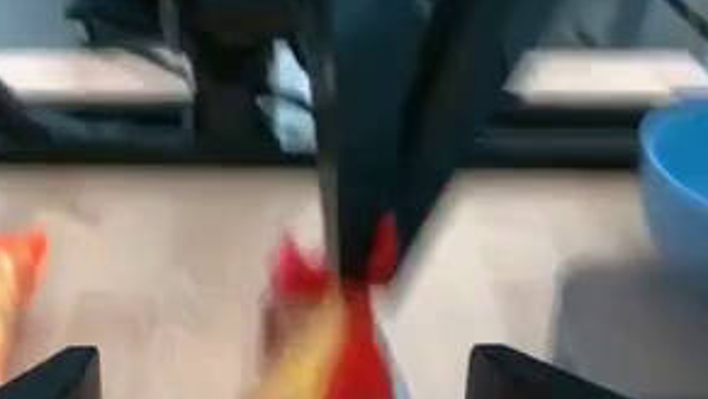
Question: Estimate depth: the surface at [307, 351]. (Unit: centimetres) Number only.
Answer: 12.2

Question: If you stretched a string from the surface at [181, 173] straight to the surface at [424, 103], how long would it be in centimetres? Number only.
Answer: 43.2

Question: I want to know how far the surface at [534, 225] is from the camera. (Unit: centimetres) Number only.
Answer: 51.5

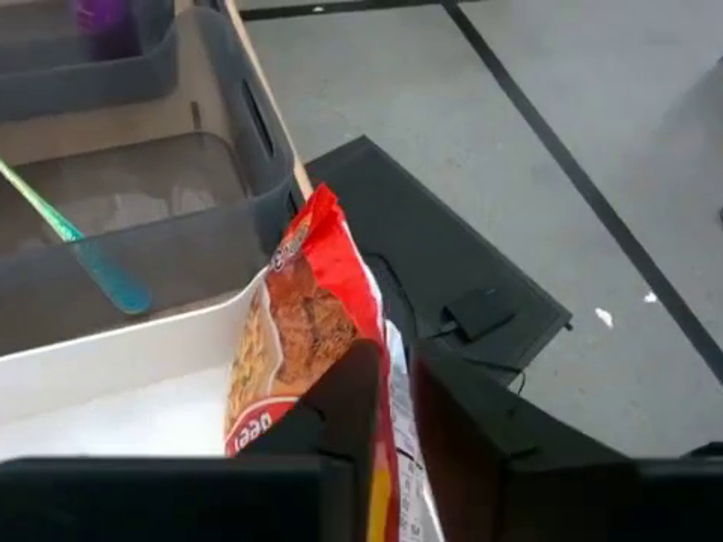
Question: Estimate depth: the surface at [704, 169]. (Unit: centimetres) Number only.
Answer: 173.9

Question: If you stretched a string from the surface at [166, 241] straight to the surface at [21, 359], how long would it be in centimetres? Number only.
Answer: 7.3

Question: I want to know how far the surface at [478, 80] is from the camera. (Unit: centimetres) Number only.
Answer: 182.1

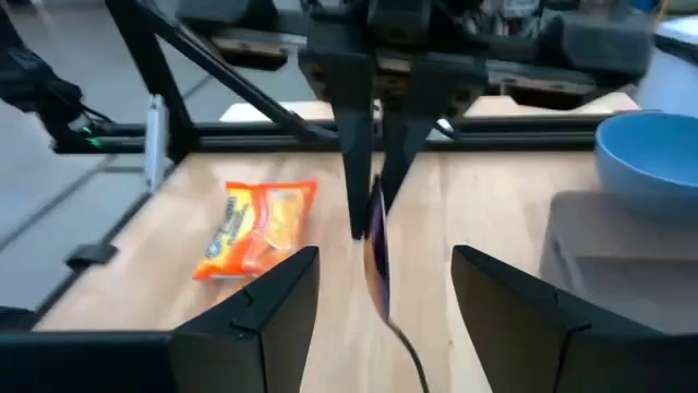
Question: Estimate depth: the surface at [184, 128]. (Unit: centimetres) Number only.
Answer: 57.7

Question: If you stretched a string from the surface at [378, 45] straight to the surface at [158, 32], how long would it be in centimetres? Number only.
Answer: 45.7

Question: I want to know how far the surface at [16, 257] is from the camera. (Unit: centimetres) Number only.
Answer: 162.6

